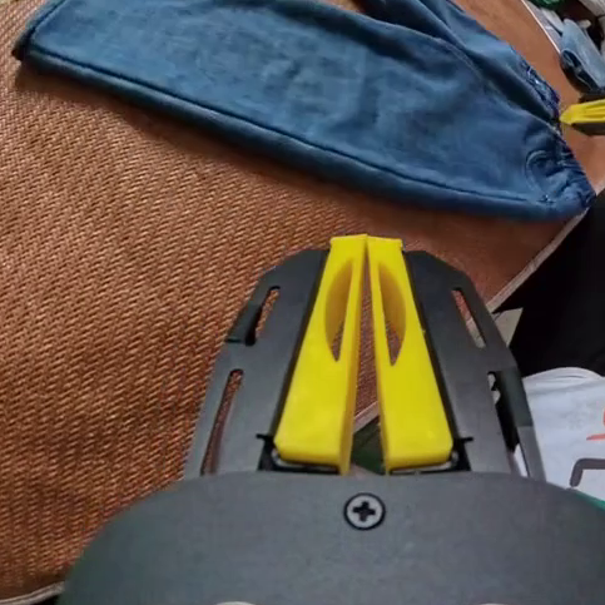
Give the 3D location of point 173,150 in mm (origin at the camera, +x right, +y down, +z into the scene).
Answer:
(-99, -107, 239)

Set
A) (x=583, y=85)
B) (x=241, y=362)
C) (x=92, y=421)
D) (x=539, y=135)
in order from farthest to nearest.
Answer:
(x=583, y=85) → (x=539, y=135) → (x=92, y=421) → (x=241, y=362)

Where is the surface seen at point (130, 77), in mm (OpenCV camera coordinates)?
(-143, -165, 224)

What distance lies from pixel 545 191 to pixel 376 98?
0.844 ft

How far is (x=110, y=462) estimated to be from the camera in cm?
20.1

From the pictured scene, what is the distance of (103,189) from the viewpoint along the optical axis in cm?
21.8

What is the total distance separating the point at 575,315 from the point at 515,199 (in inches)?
10.69

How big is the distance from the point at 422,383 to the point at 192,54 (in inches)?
12.05

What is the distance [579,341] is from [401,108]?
1.475 ft

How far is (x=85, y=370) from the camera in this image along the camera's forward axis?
199 millimetres

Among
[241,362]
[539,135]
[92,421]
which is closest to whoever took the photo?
[241,362]

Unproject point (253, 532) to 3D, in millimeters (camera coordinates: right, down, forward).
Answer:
(-9, 37, 51)

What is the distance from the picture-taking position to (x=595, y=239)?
1.473 ft

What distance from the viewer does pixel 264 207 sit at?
25.5 centimetres

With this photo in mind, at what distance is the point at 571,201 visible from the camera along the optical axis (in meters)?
0.359

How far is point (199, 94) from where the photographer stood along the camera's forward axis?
23.9 centimetres

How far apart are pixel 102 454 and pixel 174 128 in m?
0.229

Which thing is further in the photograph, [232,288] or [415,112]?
[415,112]

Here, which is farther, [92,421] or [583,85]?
[583,85]

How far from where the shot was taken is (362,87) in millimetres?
291

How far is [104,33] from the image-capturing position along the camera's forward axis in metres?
0.223

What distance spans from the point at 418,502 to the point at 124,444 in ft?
0.690

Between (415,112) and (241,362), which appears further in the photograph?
(415,112)
